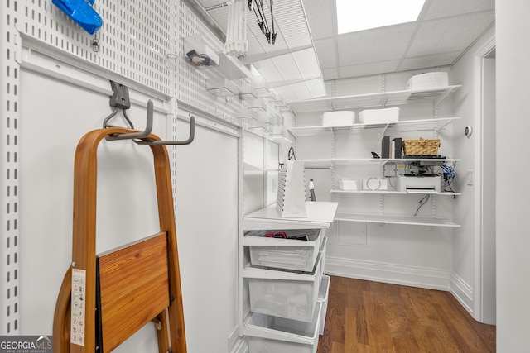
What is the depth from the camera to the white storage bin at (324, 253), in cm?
194.8
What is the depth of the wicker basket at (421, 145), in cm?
240.8
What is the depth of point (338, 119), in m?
2.693
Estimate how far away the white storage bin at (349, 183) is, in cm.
285.0
